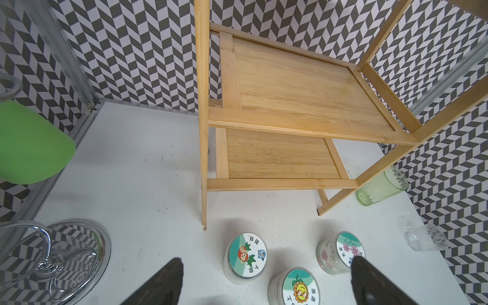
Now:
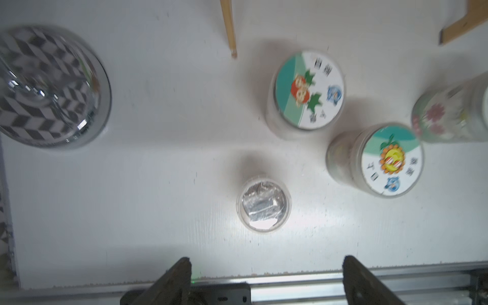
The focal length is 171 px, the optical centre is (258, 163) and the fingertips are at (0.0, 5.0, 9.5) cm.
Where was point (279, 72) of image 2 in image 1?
[231, 244]
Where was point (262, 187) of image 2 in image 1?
out of view
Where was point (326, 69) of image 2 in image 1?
[256, 241]
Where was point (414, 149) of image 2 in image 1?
[311, 283]
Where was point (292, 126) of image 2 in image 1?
[239, 277]
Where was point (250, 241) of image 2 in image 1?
out of view
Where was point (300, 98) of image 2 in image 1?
[243, 258]
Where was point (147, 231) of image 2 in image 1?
out of view
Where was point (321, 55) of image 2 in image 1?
[253, 234]
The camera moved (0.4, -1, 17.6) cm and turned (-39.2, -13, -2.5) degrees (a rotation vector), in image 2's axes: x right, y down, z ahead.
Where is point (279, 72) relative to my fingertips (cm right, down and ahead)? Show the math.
Match in image 1: (231, 244)
Lens distortion: small, but non-square pixels can throw off triangulation
Depth by eye ≈ 17.9 cm
Right of the camera ≈ 2.2 cm
Down from the camera ≈ -8.9 cm
Offset = (right, down, depth) - fingertips = (2.2, -8.9, 17.9) - (0.0, 5.0, 9.5) = (2.2, -13.9, 8.4) cm
Would the fingertips close on that exact spot? no
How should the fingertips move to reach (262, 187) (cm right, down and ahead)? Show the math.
Match in image 1: out of view, so can't triangulate
Depth by eye ≈ 21.4 cm
Right of the camera ≈ 0.4 cm
Down from the camera ≈ 2.7 cm
Offset = (right, down, depth) - fingertips = (0.4, 2.7, 21.4) - (0.0, 5.0, 9.5) = (0.4, -2.3, 11.9) cm
Would the fingertips close on that exact spot? no
